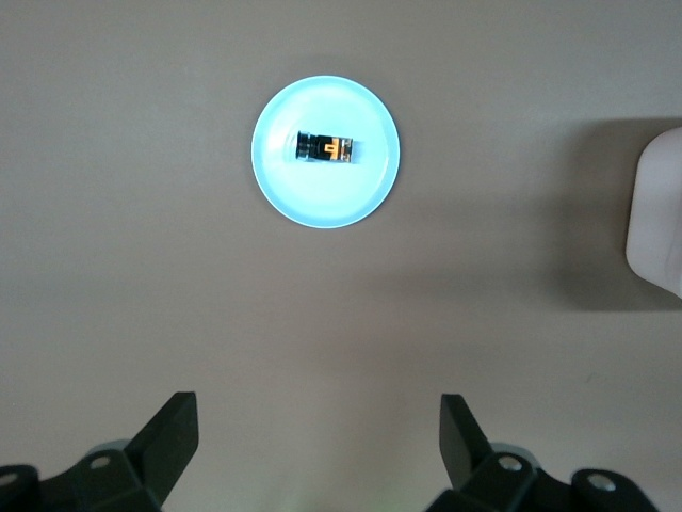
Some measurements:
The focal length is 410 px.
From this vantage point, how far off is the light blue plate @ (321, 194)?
I'd say 0.539 metres.
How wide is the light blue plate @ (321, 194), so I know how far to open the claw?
About 0.184 metres, judging by the image.
